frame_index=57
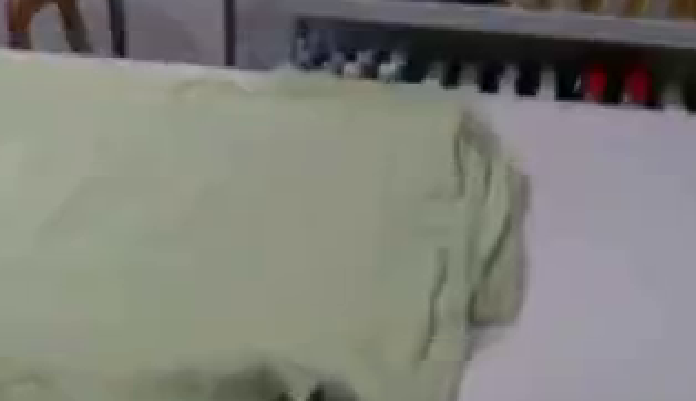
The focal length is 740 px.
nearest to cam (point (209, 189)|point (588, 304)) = point (588, 304)
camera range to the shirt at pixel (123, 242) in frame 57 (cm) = 42
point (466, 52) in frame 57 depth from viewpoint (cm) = 162
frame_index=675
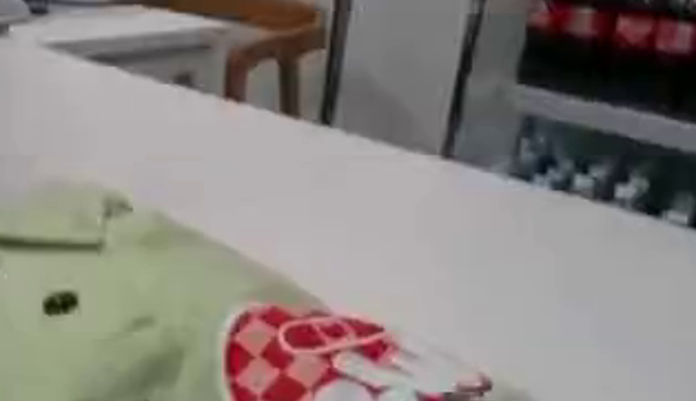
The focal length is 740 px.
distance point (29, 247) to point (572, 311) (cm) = 28
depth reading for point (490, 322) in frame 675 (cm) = 37
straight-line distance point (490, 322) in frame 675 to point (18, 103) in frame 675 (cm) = 46
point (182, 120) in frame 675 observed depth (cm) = 63
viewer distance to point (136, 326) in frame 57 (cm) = 34
